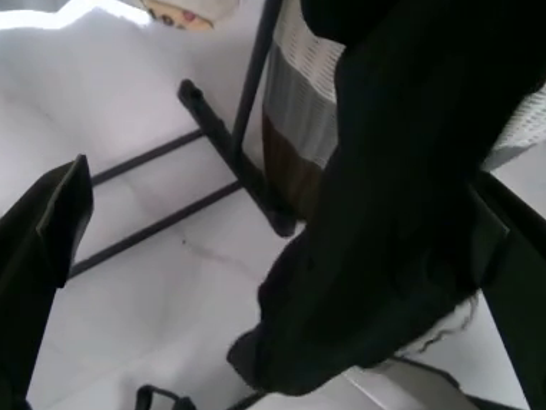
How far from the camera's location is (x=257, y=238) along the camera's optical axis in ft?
2.984

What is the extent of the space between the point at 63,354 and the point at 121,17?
80.3cm

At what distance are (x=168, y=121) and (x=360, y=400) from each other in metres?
0.677

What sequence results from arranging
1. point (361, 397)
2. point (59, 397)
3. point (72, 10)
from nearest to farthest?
point (361, 397)
point (59, 397)
point (72, 10)

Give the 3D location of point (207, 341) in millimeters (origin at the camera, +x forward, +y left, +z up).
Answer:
(794, 113, -231)

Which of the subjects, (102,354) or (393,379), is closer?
(393,379)

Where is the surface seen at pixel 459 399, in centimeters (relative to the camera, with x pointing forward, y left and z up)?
(59.3, -22.0, -23.2)

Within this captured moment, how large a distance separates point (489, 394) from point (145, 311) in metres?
0.626

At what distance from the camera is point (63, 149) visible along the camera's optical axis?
900 millimetres

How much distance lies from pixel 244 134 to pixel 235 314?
1.117ft

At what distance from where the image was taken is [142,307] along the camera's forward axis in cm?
79.3

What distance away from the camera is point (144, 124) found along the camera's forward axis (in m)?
0.976

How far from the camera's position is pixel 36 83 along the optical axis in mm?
957

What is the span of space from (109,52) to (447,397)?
3.108 ft

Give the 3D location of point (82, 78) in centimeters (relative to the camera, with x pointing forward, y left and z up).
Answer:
(99.5, 42.4, 28.3)

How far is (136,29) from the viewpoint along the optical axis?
1.103 metres

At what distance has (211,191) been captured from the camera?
936mm

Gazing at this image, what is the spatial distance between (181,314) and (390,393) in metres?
0.379

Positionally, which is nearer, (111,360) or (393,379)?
(393,379)

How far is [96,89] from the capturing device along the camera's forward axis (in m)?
0.989

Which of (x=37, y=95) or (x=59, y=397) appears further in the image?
(x=37, y=95)

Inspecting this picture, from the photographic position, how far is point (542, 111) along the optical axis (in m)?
0.646

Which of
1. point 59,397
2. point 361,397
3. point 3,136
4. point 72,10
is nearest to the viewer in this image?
point 361,397
